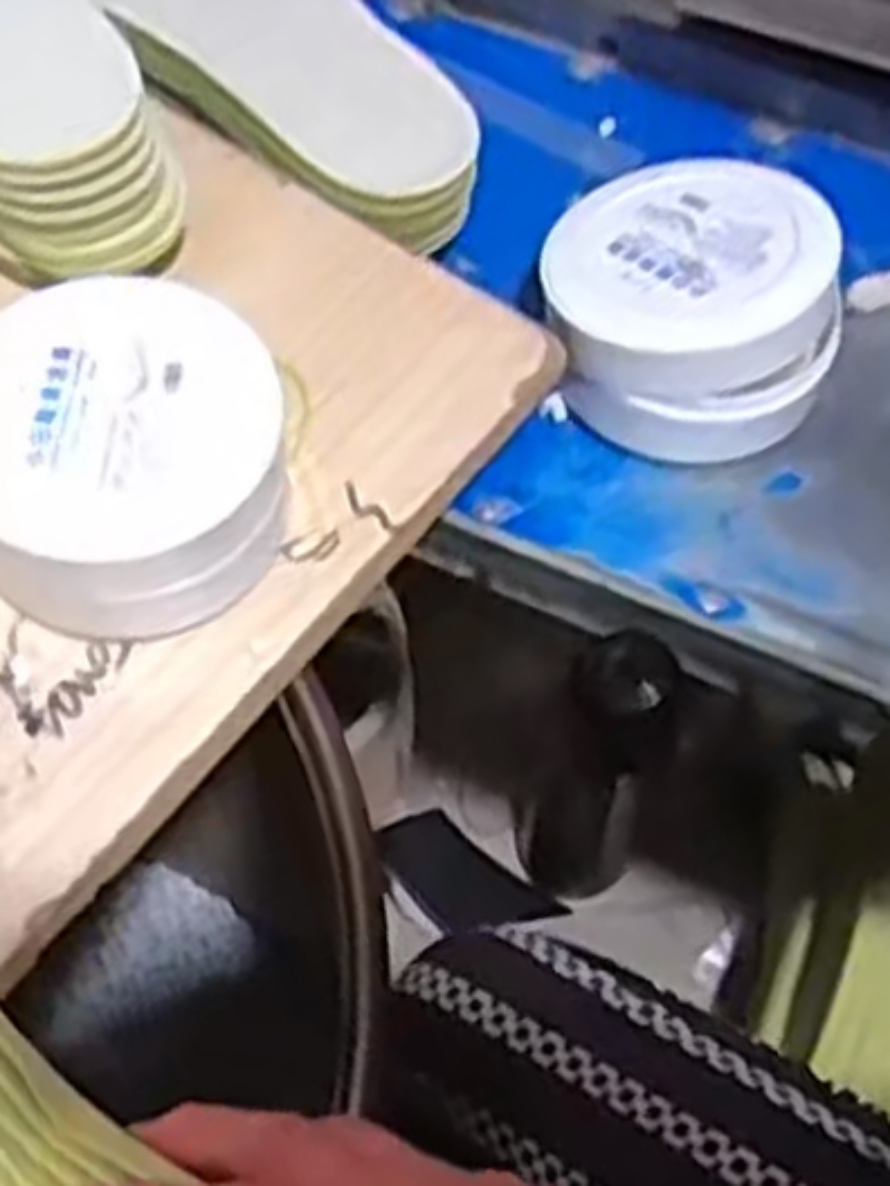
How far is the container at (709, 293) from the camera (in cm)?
55.2
